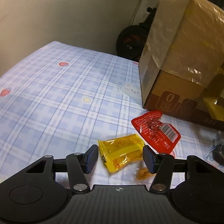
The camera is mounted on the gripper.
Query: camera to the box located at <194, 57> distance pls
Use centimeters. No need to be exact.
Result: 16
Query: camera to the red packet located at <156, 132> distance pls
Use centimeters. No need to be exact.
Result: 21
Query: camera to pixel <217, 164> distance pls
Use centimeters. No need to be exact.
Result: 18
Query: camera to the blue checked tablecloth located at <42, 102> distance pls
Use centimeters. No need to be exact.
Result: 20
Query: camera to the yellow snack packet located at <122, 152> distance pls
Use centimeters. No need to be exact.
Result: 16
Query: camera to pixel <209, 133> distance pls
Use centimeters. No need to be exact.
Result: 24
